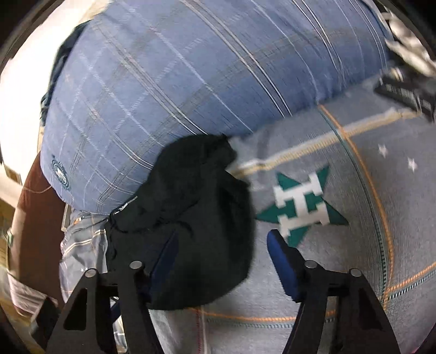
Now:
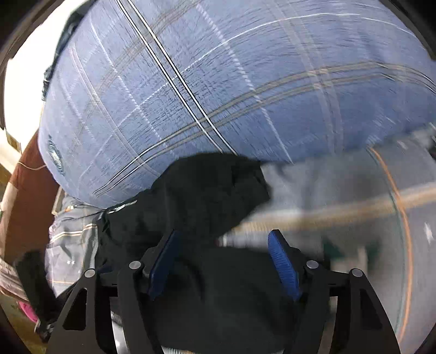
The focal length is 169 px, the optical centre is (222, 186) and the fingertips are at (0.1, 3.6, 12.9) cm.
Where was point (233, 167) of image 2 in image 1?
[206, 144]
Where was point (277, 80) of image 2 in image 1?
[220, 72]
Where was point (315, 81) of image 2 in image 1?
[248, 66]
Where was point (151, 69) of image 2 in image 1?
[134, 84]
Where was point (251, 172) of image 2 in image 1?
[220, 144]
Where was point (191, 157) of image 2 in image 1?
[174, 144]
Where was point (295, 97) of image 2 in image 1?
[236, 81]
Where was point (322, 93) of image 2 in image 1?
[256, 72]
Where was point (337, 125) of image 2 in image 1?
[276, 93]
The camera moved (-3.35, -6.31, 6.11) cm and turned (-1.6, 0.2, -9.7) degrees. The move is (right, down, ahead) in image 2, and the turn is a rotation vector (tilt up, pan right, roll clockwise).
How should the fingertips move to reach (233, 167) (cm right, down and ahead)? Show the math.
Match in image 1: (206, 144)
Lens distortion: small
Corrected for the turn = (206, 144) rotated by (1.6, -0.2, 9.7) degrees = (213, 137)
Shift in y = 137 − 167 = -30 px
Pixels from centre = 137 − 186 = -49 px
Depth = (focal length × move down − pixels from centre × move ahead) / shift = (169 × (-6.31) − (-49) × 6.11) / (-30) = (-1066.39 − (-299.39)) / (-30) = -767 / (-30) = 25.6 cm
Right of the camera ≈ 1.8 cm
Down from the camera ≈ -3.0 cm
From the fingertips = (right, down, depth) − fingertips = (1.8, -3.0, 25.6) − (0.1, 3.6, 12.9) = (1.7, -6.6, 12.7) cm
Between the fingers? no
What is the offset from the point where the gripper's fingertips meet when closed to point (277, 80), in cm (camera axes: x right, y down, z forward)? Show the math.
Match in image 1: (220, 72)
Lens distortion: too large to triangulate
Depth by eye ≈ 15.0 cm
Right of the camera ≈ 6.0 cm
Down from the camera ≈ -11.6 cm
From the fingertips = (right, down, depth) − fingertips = (6.0, -11.6, 15.0) − (0.1, 3.6, 12.9) = (5.9, -15.2, 2.1) cm
Between the fingers? no
